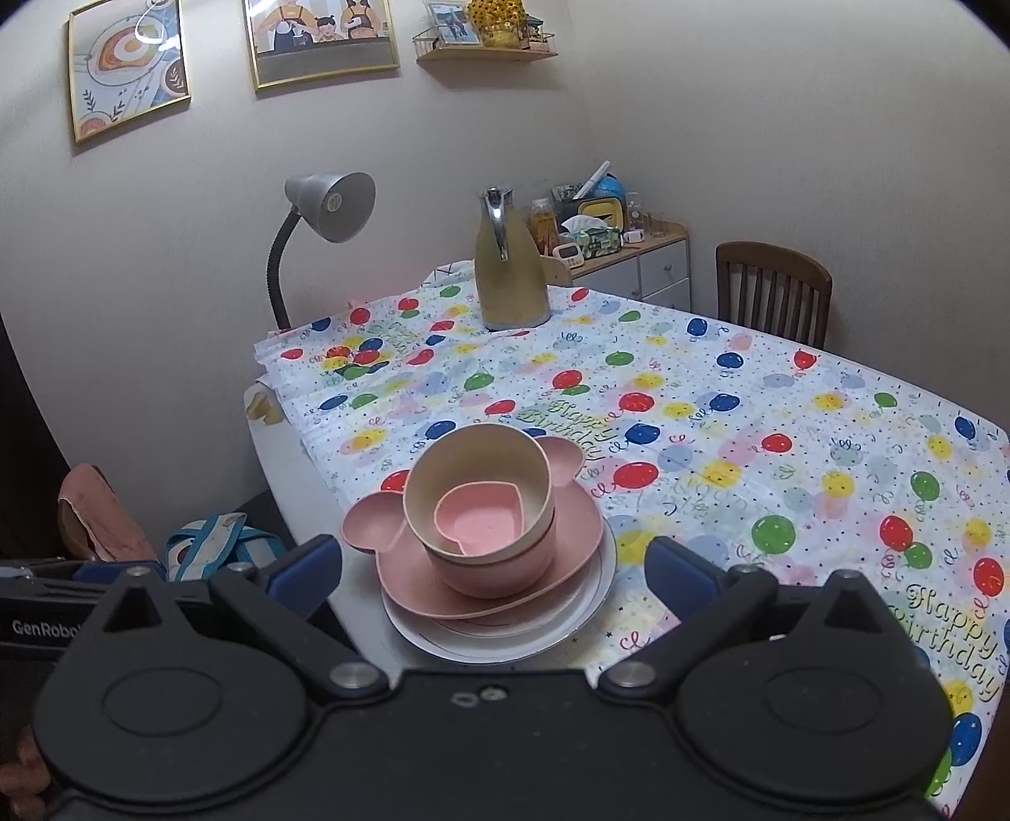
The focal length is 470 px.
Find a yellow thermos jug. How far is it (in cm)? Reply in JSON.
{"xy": [508, 284], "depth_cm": 86.7}
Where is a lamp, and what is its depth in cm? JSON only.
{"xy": [329, 202], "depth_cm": 73.1}
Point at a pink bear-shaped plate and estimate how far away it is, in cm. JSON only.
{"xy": [373, 524], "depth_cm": 42.8}
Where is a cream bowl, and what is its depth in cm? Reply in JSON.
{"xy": [441, 486], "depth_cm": 37.7}
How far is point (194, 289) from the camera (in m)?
0.887
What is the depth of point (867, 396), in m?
0.513
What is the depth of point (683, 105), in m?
1.119
